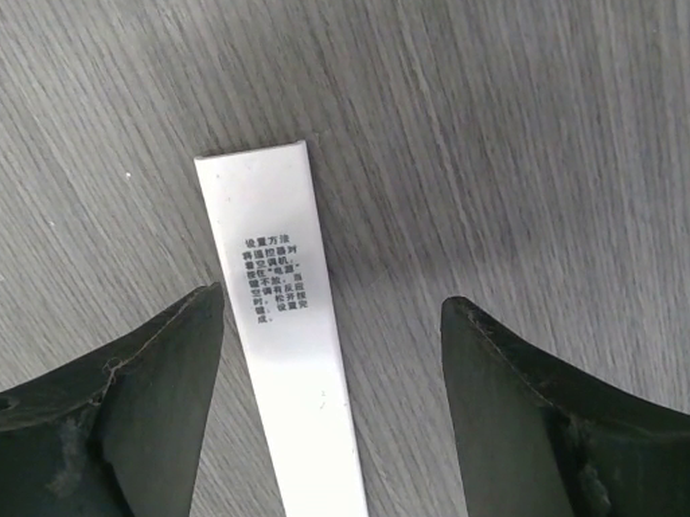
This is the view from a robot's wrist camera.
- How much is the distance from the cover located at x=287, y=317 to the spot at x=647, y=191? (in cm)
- Estimated: 11.0 centimetres.
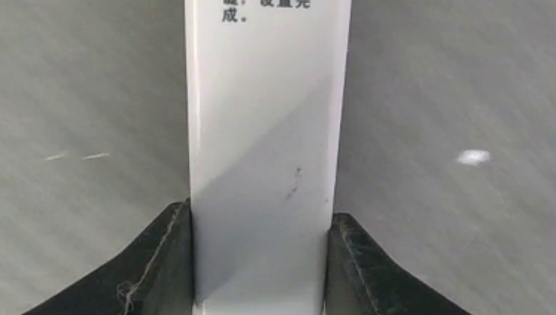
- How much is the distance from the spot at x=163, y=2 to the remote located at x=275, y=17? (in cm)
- Estimated: 3.7 centimetres.
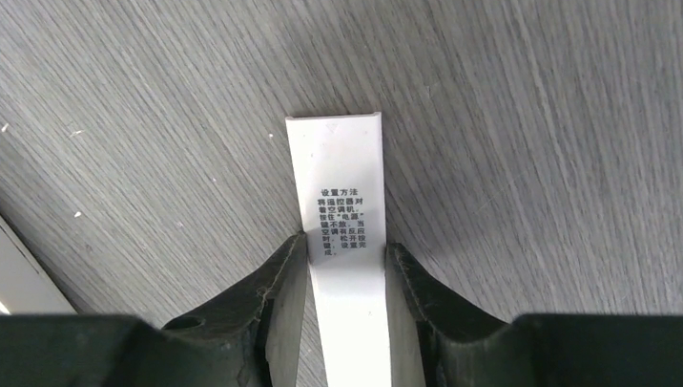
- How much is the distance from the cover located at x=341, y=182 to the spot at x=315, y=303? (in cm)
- Estimated: 5.3 centimetres.
